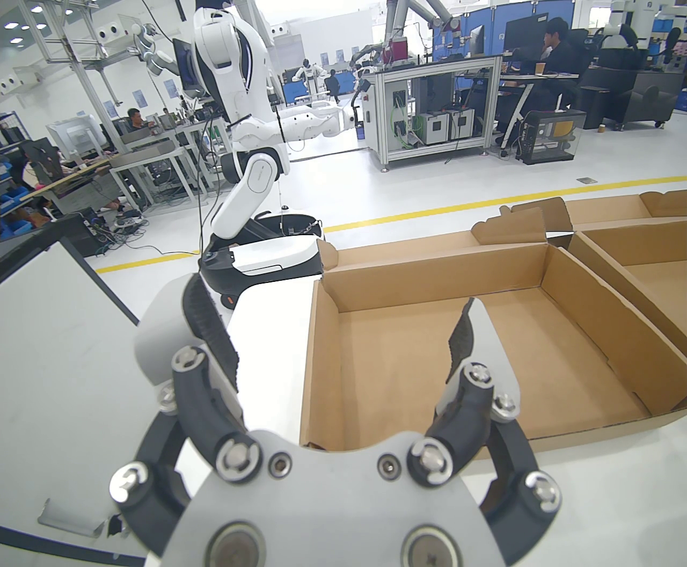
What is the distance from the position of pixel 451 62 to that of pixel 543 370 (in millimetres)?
3317

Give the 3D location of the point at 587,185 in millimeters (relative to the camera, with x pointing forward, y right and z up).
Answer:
(2020, 2149, 864)

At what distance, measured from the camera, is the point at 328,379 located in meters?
0.26

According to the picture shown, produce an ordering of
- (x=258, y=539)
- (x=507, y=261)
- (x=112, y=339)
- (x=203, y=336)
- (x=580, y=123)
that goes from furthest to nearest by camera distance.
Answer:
1. (x=580, y=123)
2. (x=112, y=339)
3. (x=507, y=261)
4. (x=203, y=336)
5. (x=258, y=539)

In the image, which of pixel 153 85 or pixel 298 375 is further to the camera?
pixel 153 85

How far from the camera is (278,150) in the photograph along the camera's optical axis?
46.83 inches

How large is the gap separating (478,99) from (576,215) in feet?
10.36

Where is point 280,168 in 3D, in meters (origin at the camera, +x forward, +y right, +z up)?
(1.239, -0.266, 0.577)

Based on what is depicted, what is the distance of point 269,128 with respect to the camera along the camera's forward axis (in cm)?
95.9

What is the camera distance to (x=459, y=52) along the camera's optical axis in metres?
2.80

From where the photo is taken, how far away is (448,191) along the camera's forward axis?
230.2 cm

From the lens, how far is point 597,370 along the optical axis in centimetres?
24.8

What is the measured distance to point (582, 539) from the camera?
15.9 centimetres

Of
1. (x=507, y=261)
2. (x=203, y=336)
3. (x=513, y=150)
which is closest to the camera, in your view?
(x=203, y=336)

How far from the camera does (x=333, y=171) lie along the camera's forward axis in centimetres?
322.2

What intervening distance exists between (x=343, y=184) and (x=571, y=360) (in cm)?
285.1

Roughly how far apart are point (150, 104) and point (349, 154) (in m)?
3.57

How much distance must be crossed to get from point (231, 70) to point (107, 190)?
3.74 metres

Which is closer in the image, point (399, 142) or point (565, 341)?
point (565, 341)

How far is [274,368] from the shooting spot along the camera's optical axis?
34.1 cm

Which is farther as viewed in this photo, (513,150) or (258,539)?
(513,150)

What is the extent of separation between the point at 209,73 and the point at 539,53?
9.811 ft

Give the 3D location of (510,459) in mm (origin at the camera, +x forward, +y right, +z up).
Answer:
(68, 49, -48)
